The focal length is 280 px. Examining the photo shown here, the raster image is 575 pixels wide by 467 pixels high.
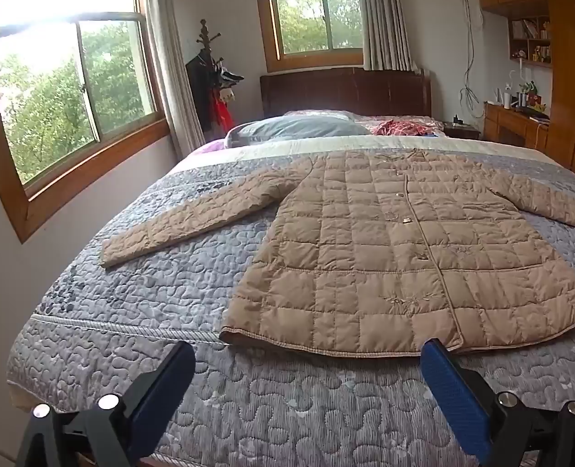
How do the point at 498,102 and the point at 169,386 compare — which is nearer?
the point at 169,386

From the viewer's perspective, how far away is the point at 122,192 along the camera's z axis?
1.515 meters

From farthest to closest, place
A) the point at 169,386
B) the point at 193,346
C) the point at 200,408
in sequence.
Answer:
the point at 193,346
the point at 200,408
the point at 169,386

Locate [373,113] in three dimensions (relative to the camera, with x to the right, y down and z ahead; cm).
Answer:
(86.6, -126.7, 263.4)

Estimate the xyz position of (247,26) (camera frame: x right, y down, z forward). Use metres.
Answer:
(-0.471, -2.242, 2.395)

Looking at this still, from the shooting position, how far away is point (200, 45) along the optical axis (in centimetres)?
210.1

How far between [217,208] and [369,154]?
397 millimetres

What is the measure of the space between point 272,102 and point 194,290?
110.43 inches

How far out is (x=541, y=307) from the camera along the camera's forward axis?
0.715ft

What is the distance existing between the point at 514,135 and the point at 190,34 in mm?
3110

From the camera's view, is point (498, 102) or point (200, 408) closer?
point (200, 408)

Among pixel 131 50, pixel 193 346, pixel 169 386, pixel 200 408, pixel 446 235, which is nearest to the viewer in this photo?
pixel 169 386

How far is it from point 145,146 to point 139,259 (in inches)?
63.61

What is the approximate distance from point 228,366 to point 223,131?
2.422 metres

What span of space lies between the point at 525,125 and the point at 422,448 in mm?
2776

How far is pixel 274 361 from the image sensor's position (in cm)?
26.1

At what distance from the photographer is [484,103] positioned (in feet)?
7.644

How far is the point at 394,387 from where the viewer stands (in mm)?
213

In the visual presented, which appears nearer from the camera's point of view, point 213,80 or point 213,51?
point 213,80

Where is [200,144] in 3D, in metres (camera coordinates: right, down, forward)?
(-0.731, -0.750, 2.187)

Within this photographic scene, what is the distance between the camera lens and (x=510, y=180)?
0.478 m

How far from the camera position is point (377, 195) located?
0.478 m

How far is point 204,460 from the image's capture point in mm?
177
